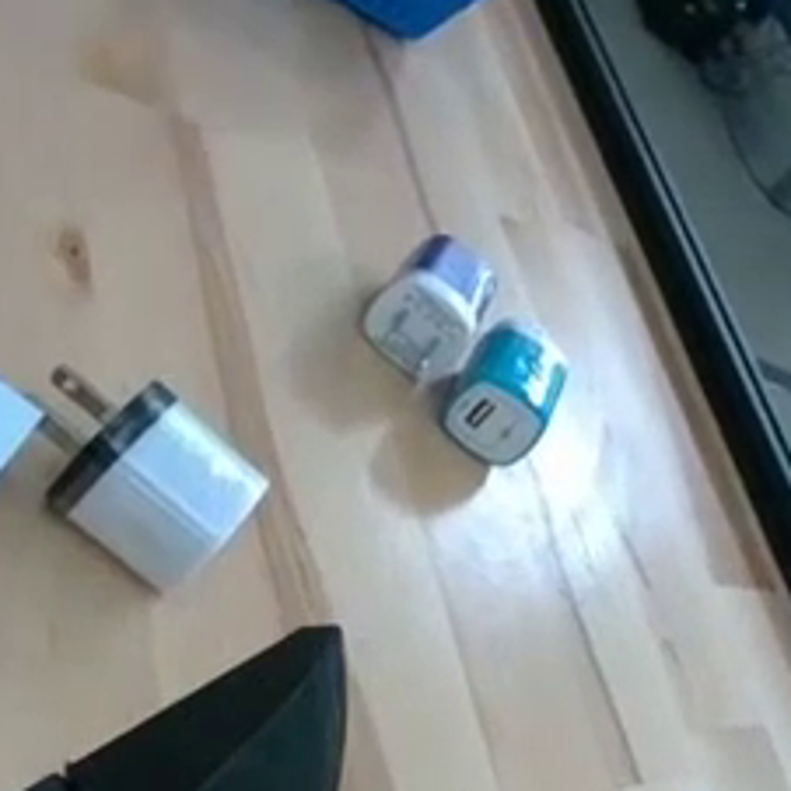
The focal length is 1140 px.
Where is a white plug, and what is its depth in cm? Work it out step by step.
Location: (162, 488)
Edges: (86, 531), (180, 405)
Apparent size = sqrt((180 - 86)**2 + (531 - 405)**2) = 157 px
True size ~ 3.3 cm
Depth = focal length * true size / apparent size = 1140 * 3.3 / 157 = 24.0 cm
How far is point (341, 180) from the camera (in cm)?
38.8
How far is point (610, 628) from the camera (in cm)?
36.3
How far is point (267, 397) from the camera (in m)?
0.311
